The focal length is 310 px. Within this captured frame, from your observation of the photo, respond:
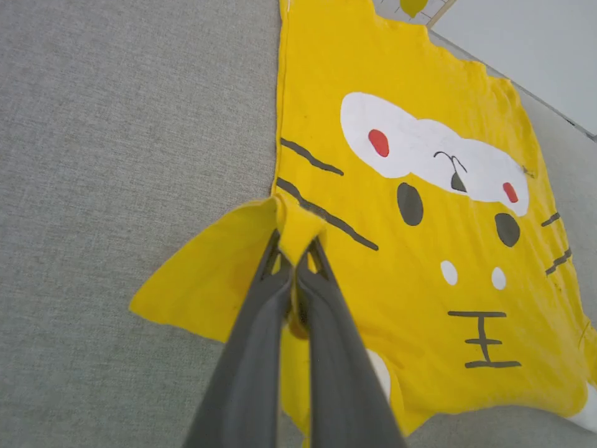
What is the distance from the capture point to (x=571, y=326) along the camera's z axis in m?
0.284

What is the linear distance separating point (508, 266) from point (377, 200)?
0.468 ft

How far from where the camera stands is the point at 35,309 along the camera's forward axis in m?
0.130

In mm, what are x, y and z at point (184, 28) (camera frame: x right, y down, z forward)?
(-80, -137, 200)

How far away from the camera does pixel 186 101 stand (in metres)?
0.184

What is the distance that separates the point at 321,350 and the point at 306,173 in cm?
15.0

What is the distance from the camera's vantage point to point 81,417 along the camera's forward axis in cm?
13.0

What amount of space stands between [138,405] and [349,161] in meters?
0.192

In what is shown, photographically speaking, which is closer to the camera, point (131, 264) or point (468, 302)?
point (131, 264)

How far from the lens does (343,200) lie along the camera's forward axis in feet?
0.687

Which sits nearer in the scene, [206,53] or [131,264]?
[131,264]

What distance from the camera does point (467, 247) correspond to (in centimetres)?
25.1

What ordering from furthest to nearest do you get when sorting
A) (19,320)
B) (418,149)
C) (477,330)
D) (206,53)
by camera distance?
(418,149) → (477,330) → (206,53) → (19,320)

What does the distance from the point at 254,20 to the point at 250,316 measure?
244 millimetres

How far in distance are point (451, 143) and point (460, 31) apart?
40.74 inches

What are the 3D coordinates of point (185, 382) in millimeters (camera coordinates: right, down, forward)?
(-57, 80, 150)

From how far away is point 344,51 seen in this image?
261mm

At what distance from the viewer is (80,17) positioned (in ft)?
0.561

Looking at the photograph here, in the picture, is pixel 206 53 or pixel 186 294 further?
pixel 206 53

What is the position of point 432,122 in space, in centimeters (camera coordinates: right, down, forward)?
(12.6, -9.6, 28.5)

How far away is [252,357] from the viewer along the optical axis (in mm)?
62

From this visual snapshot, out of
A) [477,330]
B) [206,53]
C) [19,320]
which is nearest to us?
[19,320]

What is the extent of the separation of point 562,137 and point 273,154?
49.3 cm
